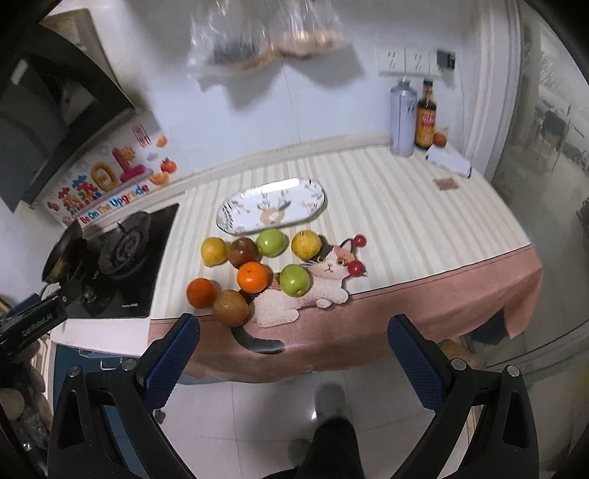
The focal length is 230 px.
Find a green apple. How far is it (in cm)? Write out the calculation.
Location: (295, 280)
Opposite edges: (283, 268), (306, 292)
Span in pixels = sqrt((306 - 283)^2 + (292 - 268)^2) = 33 px
Real span: about 6.0 cm
Distance = focal length * real span / span in pixels = 230 * 6.0 / 33 = 41.8 cm
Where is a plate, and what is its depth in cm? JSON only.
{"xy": [287, 202], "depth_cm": 57.1}
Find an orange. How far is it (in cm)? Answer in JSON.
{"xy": [201, 293], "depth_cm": 41.9}
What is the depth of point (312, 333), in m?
0.376
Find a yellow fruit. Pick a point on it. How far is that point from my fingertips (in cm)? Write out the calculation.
Where the fingertips would meet: pixel (294, 312), depth: about 12.9 cm
Yellow fruit: pixel (305, 245), depth: about 43.3 cm
Forward = object depth - fingertip depth = 43.3 - 12.9 = 30.4 cm
Right of the fingertips: about 2.3 cm
Down from the fingertips: about -4.6 cm
Total distance = sqrt(forward^2 + right^2 + down^2) = sqrt(30.4^2 + 2.3^2 + (-4.6)^2) = 30.8 cm
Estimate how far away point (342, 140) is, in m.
0.648
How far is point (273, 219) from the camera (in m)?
0.542
